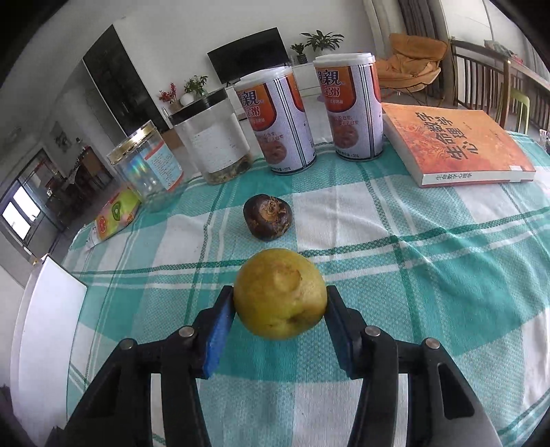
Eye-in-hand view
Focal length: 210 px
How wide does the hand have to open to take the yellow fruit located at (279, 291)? About 4.8 centimeters across.
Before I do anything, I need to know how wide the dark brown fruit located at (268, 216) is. Looks like 4.1 centimeters.
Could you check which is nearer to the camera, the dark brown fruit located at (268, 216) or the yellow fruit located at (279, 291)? The yellow fruit is closest.
